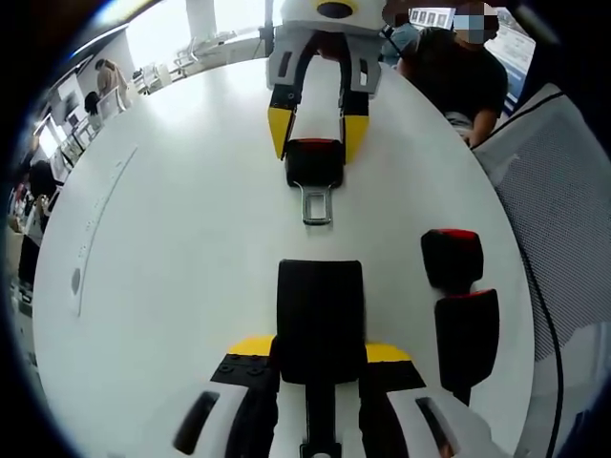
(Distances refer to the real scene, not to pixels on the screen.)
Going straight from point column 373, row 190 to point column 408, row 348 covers 14 cm.
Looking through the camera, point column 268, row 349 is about 8 cm away.
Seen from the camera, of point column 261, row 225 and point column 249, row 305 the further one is point column 261, row 225.
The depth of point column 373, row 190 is 17 cm.
